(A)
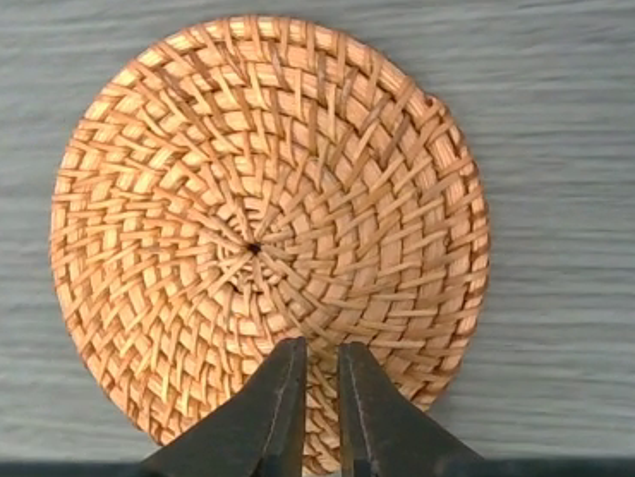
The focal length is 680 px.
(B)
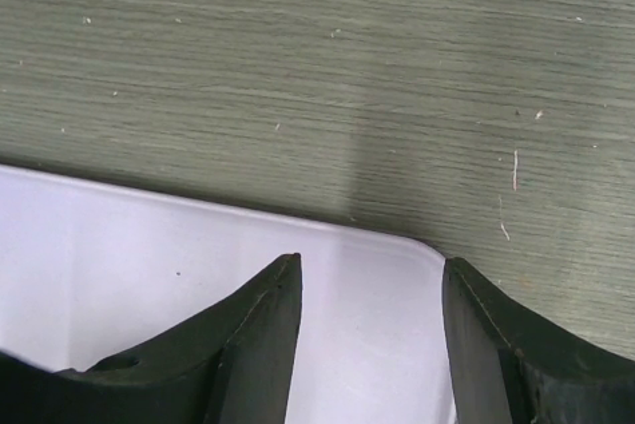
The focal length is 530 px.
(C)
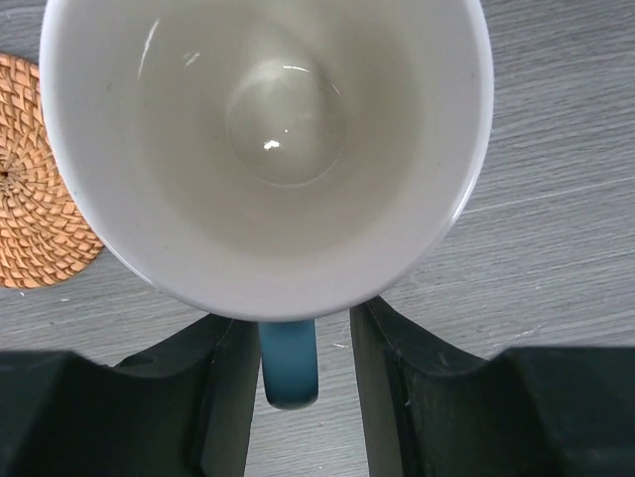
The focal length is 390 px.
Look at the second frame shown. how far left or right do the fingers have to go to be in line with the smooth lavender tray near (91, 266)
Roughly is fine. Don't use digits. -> Left: fourteen centimetres.
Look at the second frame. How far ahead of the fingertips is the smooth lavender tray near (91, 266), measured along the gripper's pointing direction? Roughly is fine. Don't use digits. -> Six centimetres.
